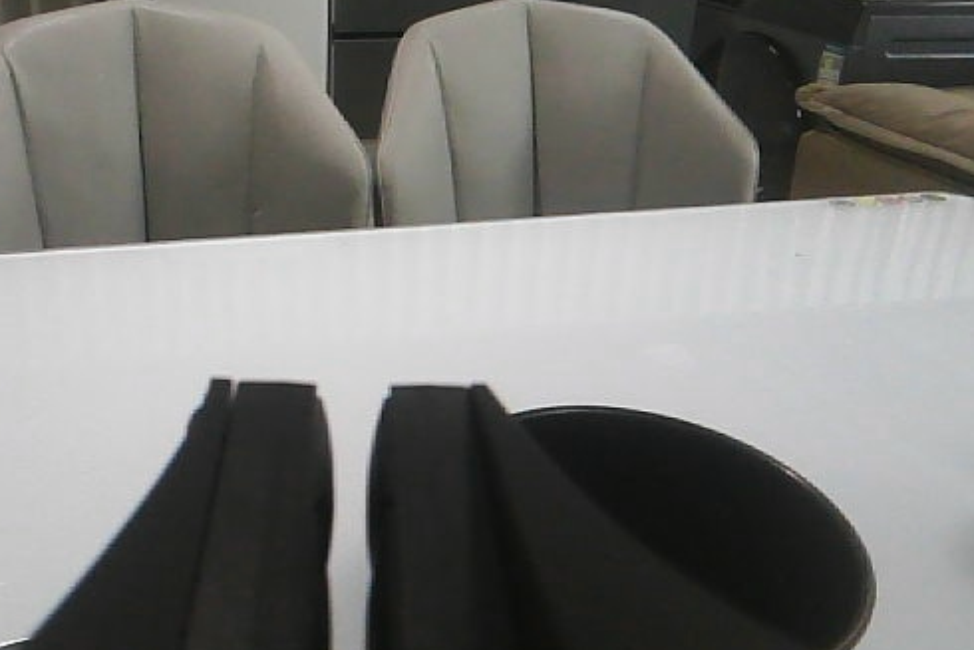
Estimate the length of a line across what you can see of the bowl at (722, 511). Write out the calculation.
Real size ≈ 14.7 cm
Edge pixels: (567, 407), (872, 610)
Apparent size = sqrt((872 - 567)^2 + (610 - 407)^2) = 366 px
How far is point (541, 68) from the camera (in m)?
1.255
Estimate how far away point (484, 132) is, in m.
1.221
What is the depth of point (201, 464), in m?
0.097
